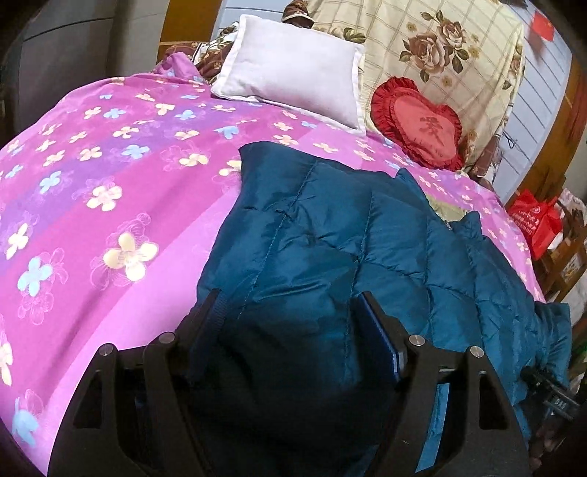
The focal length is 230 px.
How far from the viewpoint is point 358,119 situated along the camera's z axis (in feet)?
1.820

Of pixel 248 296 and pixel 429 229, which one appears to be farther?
pixel 429 229

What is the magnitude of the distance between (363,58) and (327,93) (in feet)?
0.980

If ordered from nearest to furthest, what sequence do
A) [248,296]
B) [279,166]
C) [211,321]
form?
1. [211,321]
2. [248,296]
3. [279,166]

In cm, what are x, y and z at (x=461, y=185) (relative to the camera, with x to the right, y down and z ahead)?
(59.4, -19.3, 60.5)

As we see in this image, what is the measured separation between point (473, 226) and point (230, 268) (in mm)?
357

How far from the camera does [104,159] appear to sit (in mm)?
187

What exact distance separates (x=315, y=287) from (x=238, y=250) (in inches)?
1.98

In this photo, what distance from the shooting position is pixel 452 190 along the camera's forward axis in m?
0.555

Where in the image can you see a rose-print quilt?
(440,48)

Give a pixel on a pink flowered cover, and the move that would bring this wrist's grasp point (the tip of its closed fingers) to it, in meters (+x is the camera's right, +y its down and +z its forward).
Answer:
(110,176), offset (-0.187, -0.101, 0.042)

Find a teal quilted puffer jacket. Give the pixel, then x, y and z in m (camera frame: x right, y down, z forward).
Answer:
(330, 235), at (0.028, -0.004, 0.156)

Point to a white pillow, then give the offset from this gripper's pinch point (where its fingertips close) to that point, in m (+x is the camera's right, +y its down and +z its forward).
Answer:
(294, 73), offset (0.008, -0.456, 0.329)

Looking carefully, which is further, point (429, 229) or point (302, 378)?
point (429, 229)

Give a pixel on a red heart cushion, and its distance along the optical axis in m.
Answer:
[418, 121], 0.653 m

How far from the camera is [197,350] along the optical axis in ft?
0.232

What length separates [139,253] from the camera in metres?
0.133

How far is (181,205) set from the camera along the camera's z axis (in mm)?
175

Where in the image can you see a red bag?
[536,217]

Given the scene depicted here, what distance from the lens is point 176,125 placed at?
0.278m

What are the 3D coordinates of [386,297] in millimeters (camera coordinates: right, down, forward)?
(63, 37, 136)

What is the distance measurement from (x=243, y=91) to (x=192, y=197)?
401mm

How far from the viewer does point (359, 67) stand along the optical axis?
571mm
